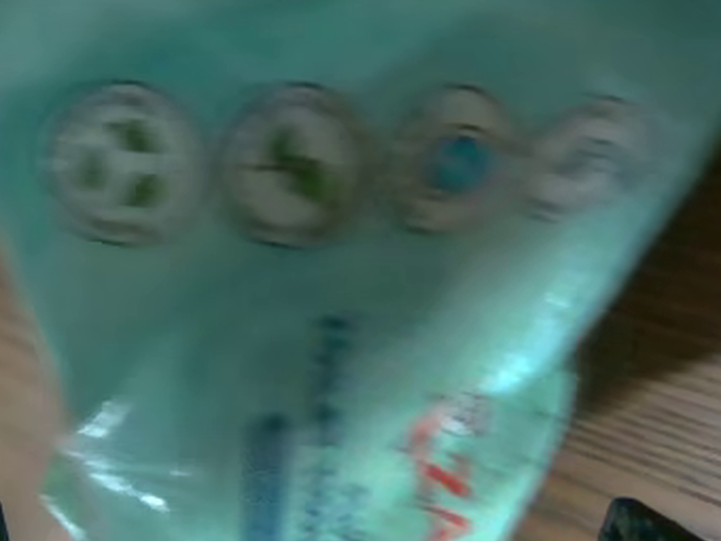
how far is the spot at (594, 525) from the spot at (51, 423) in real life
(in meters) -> around 0.158 m
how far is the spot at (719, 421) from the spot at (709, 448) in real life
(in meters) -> around 0.006 m
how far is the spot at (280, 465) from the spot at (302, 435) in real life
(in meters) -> around 0.005 m
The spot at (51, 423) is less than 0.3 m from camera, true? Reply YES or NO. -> YES
